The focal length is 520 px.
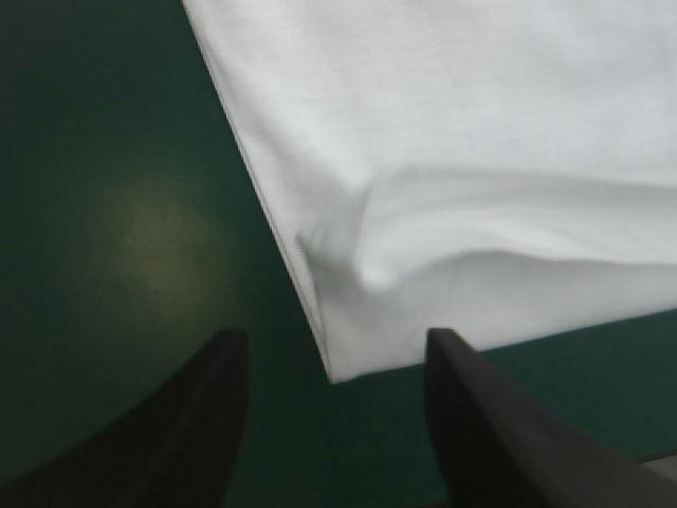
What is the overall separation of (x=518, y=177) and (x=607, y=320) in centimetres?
6.5

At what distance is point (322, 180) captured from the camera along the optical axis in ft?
0.644

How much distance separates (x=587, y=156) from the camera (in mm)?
192

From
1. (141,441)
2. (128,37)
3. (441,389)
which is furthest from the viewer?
(128,37)

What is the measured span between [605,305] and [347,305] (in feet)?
0.320

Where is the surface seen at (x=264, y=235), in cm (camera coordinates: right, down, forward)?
(-2.7, 0.3, 20.4)

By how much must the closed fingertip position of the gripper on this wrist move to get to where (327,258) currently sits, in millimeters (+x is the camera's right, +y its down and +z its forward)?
(-4, -20, 80)

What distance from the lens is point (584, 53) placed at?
0.616 ft

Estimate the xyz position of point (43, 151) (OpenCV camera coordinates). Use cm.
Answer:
(-11.1, -2.9, 20.3)

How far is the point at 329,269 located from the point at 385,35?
89mm

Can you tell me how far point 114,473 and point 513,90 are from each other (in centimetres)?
17.5

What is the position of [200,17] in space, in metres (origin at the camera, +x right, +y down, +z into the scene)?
(-0.049, -0.077, 0.192)

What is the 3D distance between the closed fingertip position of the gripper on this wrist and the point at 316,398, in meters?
0.100

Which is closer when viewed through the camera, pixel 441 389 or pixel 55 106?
pixel 441 389

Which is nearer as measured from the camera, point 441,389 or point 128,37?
point 441,389

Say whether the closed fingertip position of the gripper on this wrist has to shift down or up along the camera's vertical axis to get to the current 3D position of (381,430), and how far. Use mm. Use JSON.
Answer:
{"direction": "down", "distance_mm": 51}

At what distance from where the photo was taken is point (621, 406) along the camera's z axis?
0.674 ft

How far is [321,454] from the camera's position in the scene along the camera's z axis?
8.48 inches

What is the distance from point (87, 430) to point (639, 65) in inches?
10.01

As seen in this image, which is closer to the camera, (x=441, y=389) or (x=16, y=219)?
(x=441, y=389)

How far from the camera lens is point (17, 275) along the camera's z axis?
0.211 metres

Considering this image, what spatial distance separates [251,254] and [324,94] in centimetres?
6.7

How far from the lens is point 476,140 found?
0.193 m

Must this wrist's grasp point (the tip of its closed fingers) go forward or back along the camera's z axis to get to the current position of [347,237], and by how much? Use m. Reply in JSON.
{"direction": "forward", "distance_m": 0.078}

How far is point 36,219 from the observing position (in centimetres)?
20.7

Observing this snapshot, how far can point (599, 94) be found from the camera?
0.623 ft

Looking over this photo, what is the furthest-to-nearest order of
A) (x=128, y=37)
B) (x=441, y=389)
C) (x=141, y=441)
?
1. (x=128, y=37)
2. (x=441, y=389)
3. (x=141, y=441)
